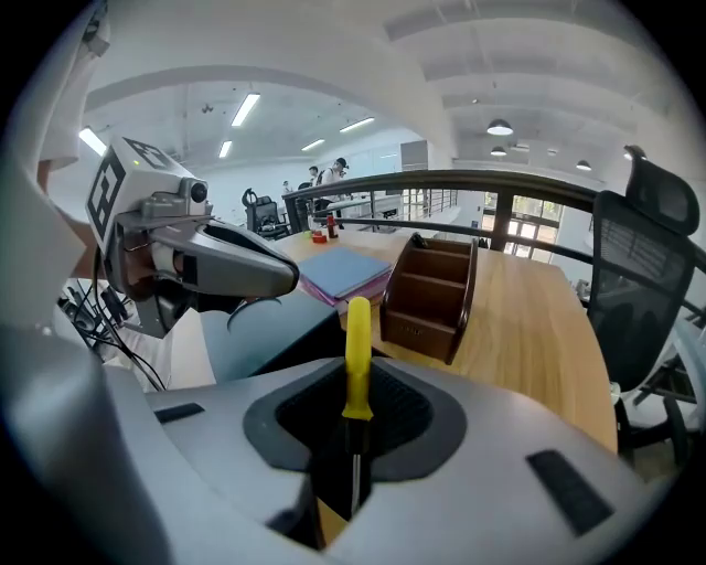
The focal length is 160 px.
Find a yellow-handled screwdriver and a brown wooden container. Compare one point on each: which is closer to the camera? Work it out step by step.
Yellow-handled screwdriver: pixel (357, 353), depth: about 10.9 cm
Brown wooden container: pixel (430, 291), depth: about 20.9 cm
Depths: 10.9 < 20.9
Closer to the camera: yellow-handled screwdriver
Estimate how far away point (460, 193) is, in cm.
526.5
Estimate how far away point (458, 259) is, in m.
0.212
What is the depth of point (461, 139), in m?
4.024
